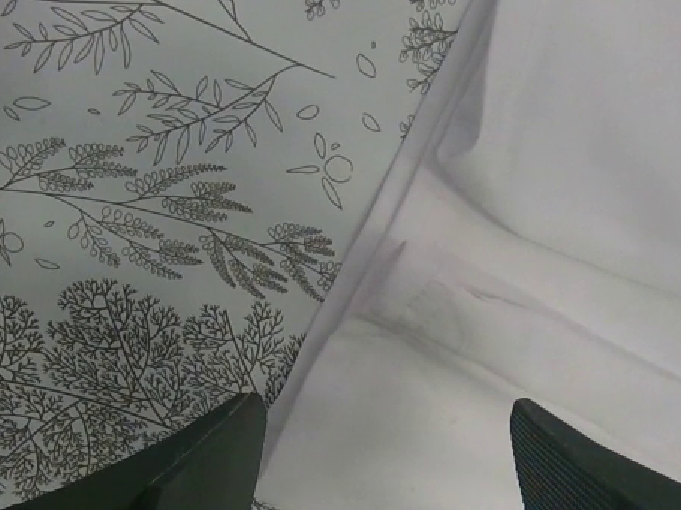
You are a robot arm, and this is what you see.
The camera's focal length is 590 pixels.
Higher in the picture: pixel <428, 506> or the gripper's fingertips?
The gripper's fingertips are higher in the picture.
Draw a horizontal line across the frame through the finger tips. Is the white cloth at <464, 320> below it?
No.
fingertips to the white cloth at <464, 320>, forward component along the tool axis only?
4.5 centimeters along the approach axis.
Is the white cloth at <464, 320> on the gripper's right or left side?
Pretty sure it's right.
